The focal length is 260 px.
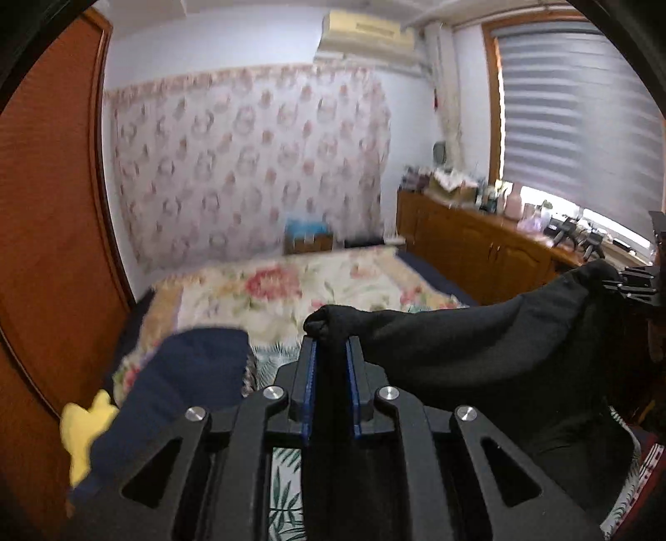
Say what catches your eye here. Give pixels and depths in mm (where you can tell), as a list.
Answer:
- bed (291,291): 1089 mm
- striped blind (578,104)

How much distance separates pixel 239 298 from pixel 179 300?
27.5cm

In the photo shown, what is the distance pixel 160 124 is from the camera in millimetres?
1267

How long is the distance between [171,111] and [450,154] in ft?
7.17

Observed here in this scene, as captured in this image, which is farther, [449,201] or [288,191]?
[288,191]

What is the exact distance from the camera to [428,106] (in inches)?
73.17

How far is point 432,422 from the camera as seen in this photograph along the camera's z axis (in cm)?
6.3

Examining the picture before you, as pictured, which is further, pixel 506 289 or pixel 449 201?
pixel 449 201

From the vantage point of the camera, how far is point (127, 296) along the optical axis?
0.90 metres

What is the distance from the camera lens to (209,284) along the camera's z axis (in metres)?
1.12

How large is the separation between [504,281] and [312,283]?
1.10m

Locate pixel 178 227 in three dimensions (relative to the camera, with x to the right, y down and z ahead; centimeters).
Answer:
(-113.8, -36.8, 164.6)

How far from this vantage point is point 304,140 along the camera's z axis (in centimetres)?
171.9

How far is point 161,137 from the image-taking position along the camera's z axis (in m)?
1.32

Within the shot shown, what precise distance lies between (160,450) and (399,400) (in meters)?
0.07

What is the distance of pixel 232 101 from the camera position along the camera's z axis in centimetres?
140.2

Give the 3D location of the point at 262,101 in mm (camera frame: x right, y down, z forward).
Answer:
(-497, -1258, 1480)

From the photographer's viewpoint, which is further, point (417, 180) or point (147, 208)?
point (417, 180)
